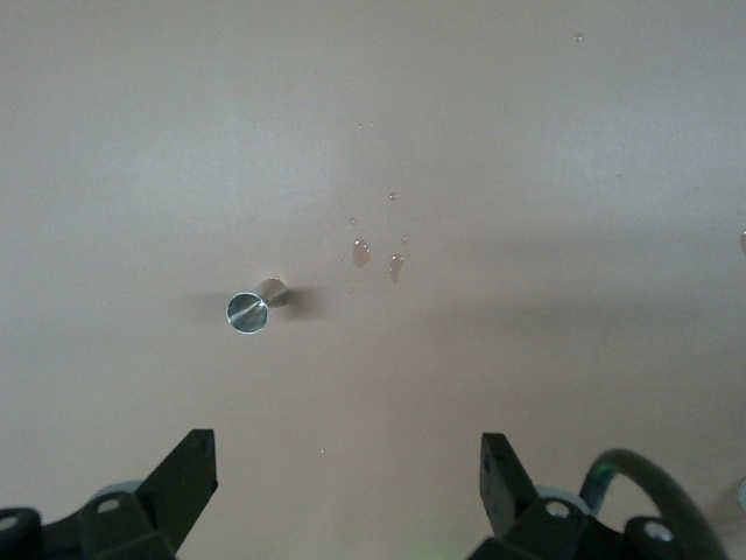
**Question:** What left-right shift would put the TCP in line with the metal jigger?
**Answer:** 14.0 cm left

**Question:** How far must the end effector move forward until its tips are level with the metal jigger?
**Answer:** 36.2 cm

